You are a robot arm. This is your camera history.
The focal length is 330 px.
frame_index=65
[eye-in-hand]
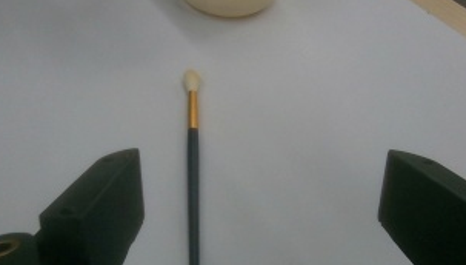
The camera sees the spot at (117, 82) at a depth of 25.5 centimeters.
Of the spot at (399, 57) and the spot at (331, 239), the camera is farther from the spot at (399, 57).
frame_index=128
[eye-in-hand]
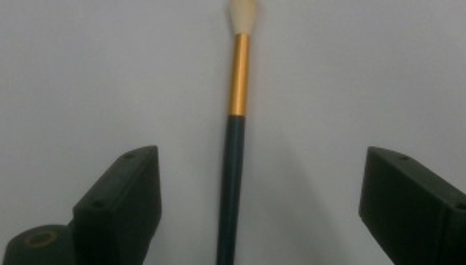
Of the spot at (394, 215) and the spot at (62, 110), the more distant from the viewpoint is the spot at (62, 110).
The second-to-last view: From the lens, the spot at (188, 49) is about 28.5 centimeters away.
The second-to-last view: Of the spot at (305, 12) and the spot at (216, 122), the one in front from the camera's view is the spot at (216, 122).
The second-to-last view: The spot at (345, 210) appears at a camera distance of 21.6 centimeters.
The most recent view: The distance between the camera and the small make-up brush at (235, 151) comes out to 13.2 centimeters.
